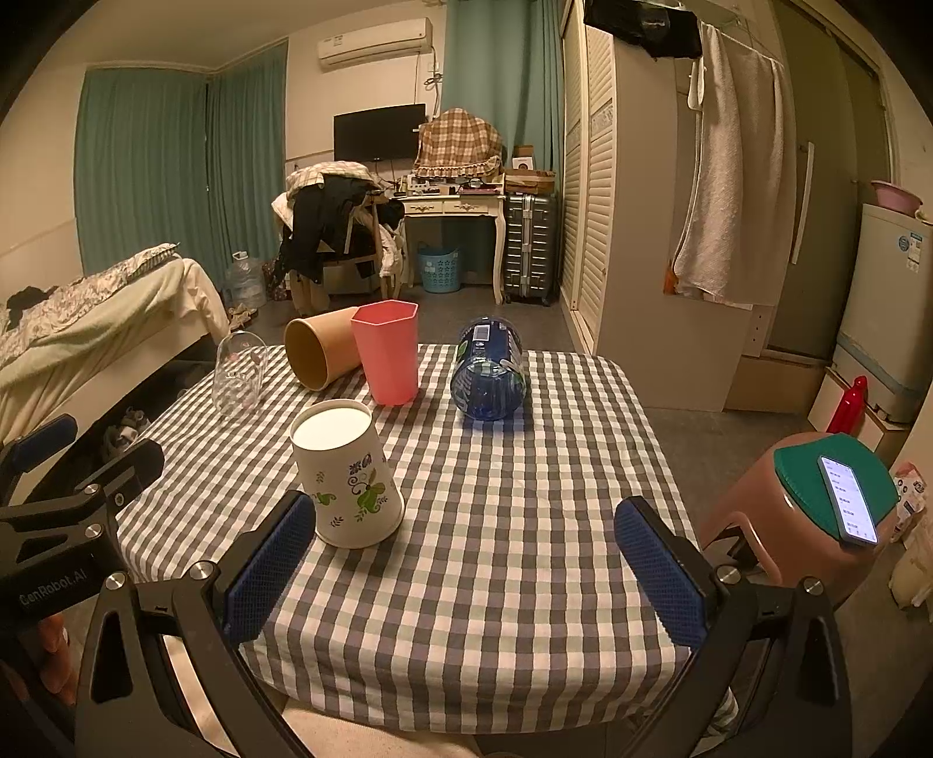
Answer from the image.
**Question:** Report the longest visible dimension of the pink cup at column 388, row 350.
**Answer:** Roughly 0.108 m.

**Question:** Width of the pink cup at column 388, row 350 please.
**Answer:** Roughly 0.058 m.

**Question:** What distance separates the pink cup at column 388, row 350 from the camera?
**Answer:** Roughly 0.326 m.

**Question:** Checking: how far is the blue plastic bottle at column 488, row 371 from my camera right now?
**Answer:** Roughly 0.308 m.

